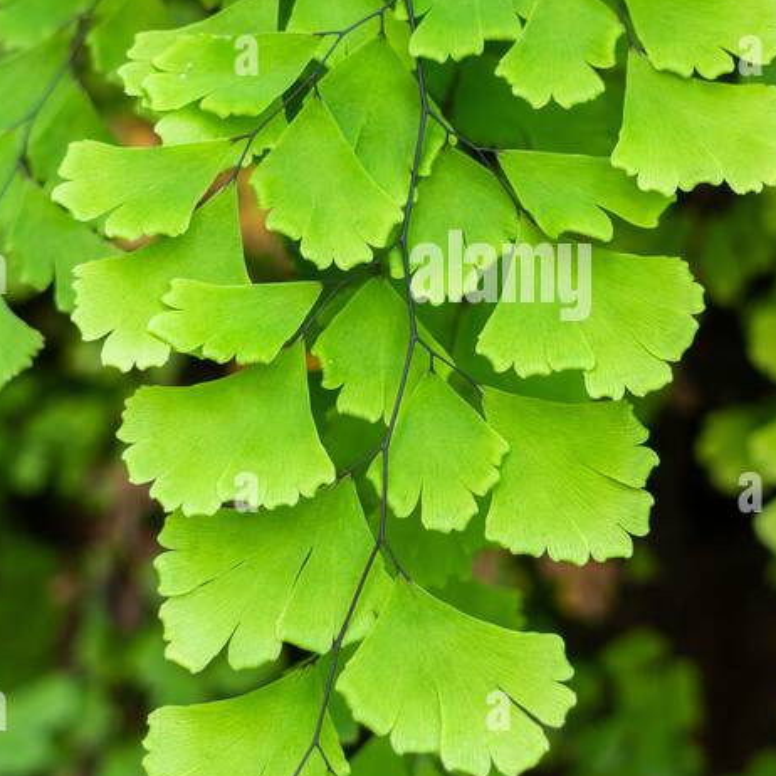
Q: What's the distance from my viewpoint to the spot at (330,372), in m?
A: 0.163m.
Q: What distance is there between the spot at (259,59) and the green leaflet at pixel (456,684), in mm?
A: 50mm.
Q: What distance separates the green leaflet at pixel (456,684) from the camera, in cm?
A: 16.3cm.
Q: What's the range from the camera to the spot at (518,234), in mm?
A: 166mm.
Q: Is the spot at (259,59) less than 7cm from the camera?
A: No.
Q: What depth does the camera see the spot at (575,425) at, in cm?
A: 16.8cm.
